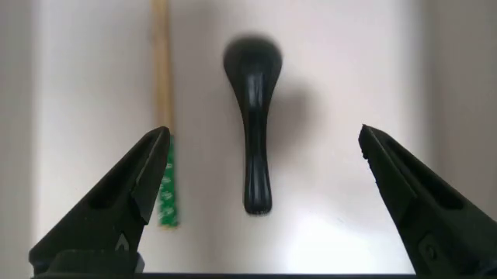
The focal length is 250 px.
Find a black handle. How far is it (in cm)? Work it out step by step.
Position in the image: (252, 57)
Edge pixels: (253, 38), (253, 214)
Size in pixels = 214 - 38 = 176 px
Actual size ~ 13.9 cm
Distance from the camera = focal length * actual size / size in pixels = 250 * 13.9 / 176 = 19.7 cm
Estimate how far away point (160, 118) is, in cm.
20.8
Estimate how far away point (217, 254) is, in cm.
20.5
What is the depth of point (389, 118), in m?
0.211
